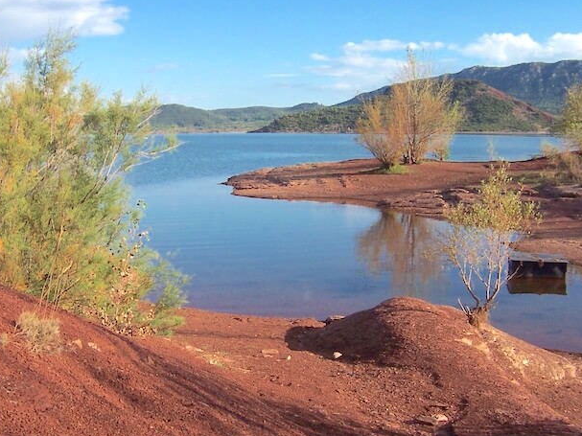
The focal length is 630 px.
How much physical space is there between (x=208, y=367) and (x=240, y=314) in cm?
708

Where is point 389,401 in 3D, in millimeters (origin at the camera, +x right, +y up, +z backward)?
(1260, -2355, -8155)

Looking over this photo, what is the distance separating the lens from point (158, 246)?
72.3 ft

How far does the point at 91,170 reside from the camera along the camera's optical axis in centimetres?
937

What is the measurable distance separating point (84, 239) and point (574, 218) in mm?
23876

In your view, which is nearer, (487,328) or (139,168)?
(487,328)

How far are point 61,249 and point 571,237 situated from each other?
21.5 meters

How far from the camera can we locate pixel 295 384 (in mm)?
8112

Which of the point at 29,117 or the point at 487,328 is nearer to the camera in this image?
the point at 29,117

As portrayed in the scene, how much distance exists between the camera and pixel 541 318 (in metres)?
14.9

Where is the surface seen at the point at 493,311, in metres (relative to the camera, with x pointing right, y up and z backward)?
(4.84, -2.25, -15.34)

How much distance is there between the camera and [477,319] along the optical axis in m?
11.3

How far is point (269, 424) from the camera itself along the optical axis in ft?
19.2

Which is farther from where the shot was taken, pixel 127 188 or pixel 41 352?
pixel 127 188

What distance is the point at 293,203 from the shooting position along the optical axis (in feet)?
117

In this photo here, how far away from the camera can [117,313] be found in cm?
867

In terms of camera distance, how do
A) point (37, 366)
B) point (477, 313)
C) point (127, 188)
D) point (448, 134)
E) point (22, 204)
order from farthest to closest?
point (448, 134), point (477, 313), point (127, 188), point (22, 204), point (37, 366)

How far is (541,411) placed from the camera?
8.02 meters

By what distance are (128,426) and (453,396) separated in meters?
5.24

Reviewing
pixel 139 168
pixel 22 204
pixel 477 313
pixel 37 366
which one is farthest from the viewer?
pixel 139 168

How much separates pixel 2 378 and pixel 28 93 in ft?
19.7

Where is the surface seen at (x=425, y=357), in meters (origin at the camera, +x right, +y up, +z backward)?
(2.03, -2.12, -9.68)

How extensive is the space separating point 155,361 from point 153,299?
8692mm
